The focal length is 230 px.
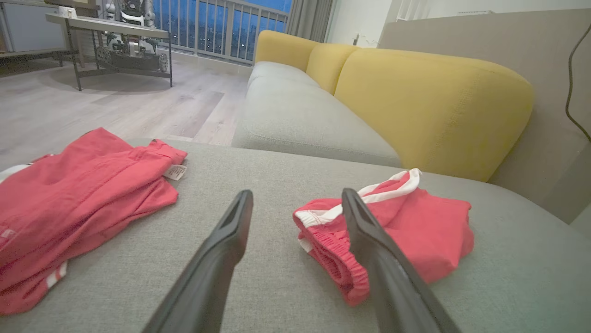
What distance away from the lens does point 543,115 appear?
0.655 metres

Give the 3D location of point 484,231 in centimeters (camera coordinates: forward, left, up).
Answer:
(36.5, -31.3, -9.1)

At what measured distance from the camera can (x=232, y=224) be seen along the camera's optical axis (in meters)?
0.084

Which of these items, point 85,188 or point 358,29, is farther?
point 358,29

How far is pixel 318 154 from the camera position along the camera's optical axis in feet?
2.240

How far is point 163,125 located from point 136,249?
1351 mm

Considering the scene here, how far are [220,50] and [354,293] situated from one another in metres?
4.074

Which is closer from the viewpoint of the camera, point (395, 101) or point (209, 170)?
point (209, 170)

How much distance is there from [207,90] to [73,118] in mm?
1221

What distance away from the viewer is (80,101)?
1373 mm

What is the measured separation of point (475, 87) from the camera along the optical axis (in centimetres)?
62.2

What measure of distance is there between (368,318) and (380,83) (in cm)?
106.4

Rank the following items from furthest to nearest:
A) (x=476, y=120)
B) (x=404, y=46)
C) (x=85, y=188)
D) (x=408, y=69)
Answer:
1. (x=404, y=46)
2. (x=408, y=69)
3. (x=476, y=120)
4. (x=85, y=188)

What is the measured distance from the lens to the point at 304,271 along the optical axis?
234 millimetres

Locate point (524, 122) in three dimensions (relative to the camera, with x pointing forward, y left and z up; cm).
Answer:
(67.2, -71.3, 16.7)

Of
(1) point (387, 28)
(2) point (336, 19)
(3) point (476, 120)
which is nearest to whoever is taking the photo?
(3) point (476, 120)

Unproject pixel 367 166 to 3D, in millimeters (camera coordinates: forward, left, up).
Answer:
(511, -161, 23)

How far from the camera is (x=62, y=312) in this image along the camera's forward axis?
0.530ft

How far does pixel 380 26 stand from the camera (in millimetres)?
1723

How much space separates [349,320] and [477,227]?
0.305m

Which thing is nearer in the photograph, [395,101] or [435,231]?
[435,231]

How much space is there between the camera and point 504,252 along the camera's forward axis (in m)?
0.329
